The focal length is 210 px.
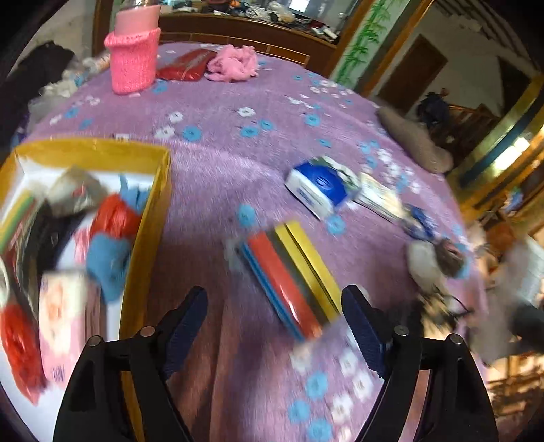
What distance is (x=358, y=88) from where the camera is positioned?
0.929 meters

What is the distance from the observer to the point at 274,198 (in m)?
0.183

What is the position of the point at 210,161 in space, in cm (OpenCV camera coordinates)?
(-5.9, -6.6, 17.9)

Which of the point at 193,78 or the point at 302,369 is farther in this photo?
the point at 193,78

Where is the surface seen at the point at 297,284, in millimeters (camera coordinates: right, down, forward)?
(14, 33, 131)

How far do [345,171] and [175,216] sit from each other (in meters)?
0.168

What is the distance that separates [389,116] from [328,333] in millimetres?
503

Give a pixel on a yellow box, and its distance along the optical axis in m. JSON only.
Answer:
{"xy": [150, 218], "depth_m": 0.112}

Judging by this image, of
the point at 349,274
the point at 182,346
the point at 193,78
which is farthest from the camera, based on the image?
the point at 193,78

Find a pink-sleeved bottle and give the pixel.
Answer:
(134, 65)

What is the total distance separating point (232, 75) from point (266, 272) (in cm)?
32.4

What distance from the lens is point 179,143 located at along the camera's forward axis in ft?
0.590

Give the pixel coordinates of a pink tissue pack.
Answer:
[63,316]

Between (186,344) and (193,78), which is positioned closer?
(186,344)

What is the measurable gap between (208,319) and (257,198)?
4.12 inches

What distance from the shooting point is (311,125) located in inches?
10.70

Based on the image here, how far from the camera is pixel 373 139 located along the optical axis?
331 mm

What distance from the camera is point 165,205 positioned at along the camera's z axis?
141 mm

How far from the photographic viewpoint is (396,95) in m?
3.050

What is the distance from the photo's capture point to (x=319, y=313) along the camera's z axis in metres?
0.127
